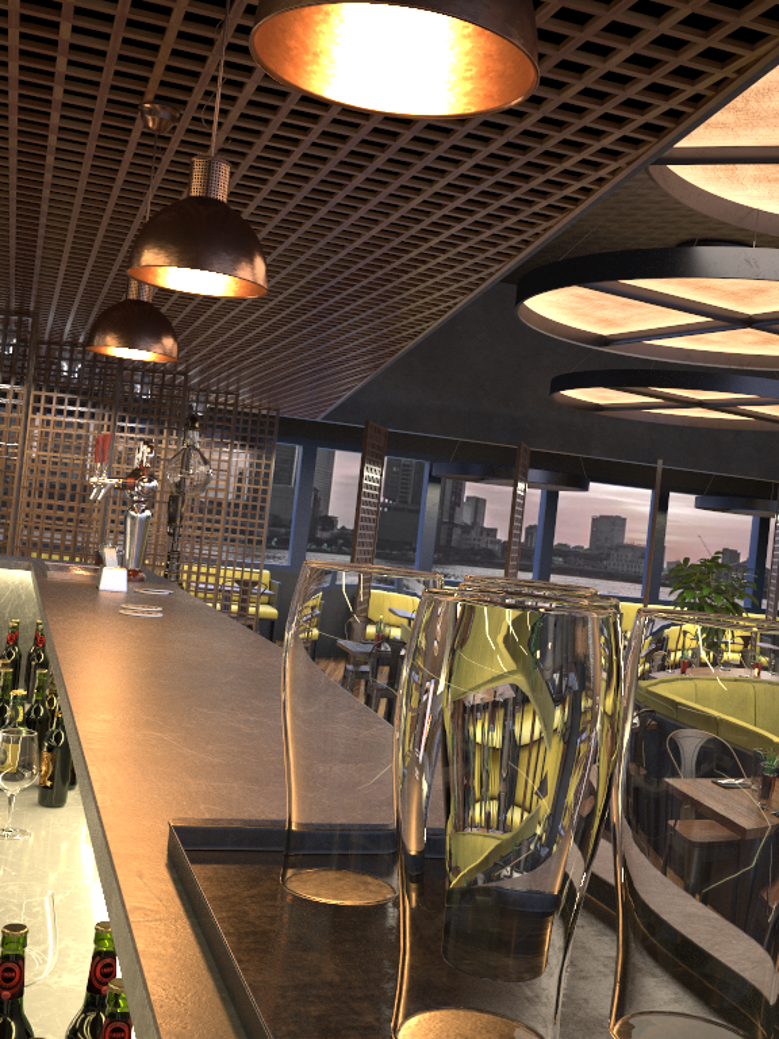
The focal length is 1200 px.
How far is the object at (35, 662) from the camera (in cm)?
393.4
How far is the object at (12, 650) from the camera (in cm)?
403.8
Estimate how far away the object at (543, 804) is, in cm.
68.2
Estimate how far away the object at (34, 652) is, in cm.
409.3
